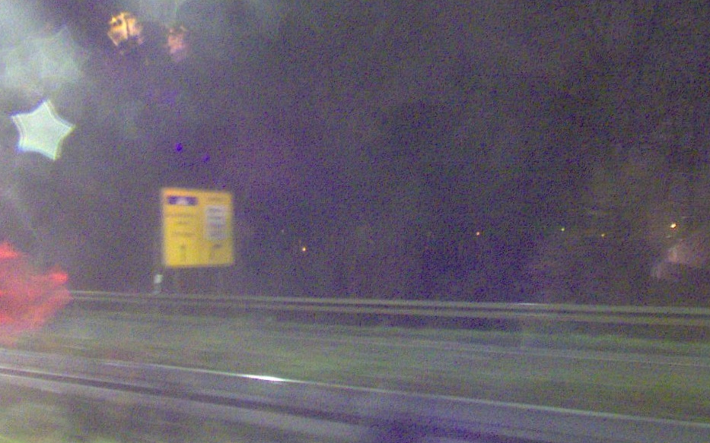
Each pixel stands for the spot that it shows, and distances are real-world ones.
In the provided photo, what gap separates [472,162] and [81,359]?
46.7 meters

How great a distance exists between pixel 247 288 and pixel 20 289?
28.7 feet

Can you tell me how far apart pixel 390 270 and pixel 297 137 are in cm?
1423

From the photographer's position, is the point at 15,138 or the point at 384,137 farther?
the point at 15,138

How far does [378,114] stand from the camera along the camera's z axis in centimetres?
3748

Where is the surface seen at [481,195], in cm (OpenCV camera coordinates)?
(739, -145, 4610)

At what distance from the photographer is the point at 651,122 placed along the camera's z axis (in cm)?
4334

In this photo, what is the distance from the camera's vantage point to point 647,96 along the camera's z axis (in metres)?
39.9

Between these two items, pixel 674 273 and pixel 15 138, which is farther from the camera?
pixel 15 138

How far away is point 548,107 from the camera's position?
4013cm

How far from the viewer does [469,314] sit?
1533 centimetres

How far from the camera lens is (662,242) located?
17.5 m

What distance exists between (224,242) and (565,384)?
15203mm

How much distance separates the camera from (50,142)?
208ft

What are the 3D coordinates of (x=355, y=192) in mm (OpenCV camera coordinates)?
(-43, -1307, 35768)

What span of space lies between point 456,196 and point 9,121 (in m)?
36.7

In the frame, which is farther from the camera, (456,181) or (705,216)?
(456,181)

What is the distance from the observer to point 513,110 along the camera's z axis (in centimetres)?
4154

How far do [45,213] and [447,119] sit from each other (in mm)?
31364

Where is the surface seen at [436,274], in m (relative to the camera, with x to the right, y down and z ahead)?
(2.13, 1.39, 20.50)

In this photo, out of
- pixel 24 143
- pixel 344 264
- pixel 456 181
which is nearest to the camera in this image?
pixel 344 264

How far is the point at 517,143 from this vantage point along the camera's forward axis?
3941 cm

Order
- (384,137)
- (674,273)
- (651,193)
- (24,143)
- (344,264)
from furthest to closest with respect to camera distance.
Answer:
1. (24,143)
2. (384,137)
3. (344,264)
4. (651,193)
5. (674,273)
